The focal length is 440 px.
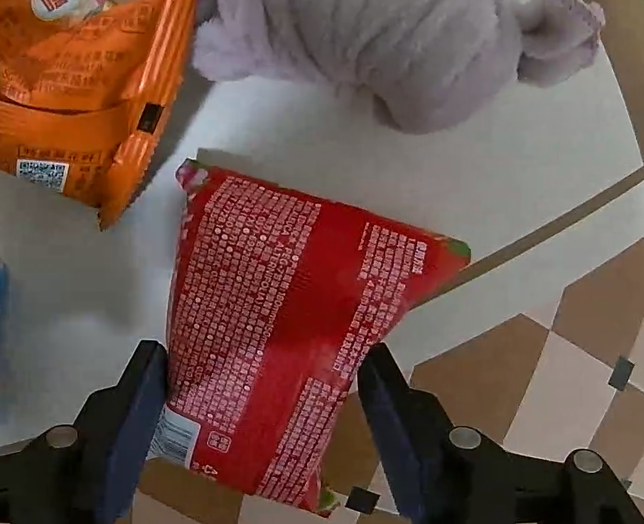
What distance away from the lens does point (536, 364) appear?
15.3cm

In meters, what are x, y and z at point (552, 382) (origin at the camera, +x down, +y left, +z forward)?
(0.049, -0.095, 0.156)

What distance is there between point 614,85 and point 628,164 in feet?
0.096

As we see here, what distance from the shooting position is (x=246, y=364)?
0.102 metres

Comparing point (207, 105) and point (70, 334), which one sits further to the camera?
point (70, 334)

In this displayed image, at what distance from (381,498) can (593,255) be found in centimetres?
13.1

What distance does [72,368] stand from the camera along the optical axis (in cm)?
15.3

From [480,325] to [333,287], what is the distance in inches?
2.86

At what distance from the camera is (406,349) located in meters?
0.149

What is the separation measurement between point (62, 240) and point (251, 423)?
3.82 inches

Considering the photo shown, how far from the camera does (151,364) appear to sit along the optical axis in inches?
3.78

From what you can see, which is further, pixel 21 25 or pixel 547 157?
pixel 547 157

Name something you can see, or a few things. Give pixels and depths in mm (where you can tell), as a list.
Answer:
- orange snack bag (29, 75): 81 mm
- red snack bag (293, 311): 101 mm
- purple plush toy (350, 39)

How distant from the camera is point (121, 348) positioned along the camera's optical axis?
5.91 inches

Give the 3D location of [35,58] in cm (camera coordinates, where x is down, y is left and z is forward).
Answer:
(-5.0, 6.9, 8.1)

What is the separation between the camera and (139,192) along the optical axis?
135mm

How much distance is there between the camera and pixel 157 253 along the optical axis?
140 mm

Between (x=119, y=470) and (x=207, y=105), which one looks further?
(x=207, y=105)
